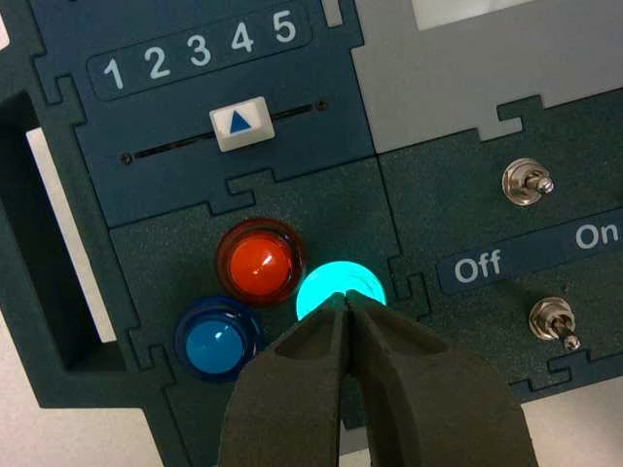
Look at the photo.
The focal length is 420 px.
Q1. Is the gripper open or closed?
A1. The gripper appears closed, with its fingers meeting.

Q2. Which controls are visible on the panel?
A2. Slider, round buttons, toggle switches

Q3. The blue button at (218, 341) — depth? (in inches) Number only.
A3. 6

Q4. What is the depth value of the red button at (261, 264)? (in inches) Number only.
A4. 6

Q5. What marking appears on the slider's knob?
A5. The slider's knob is marked with a blue triangle.

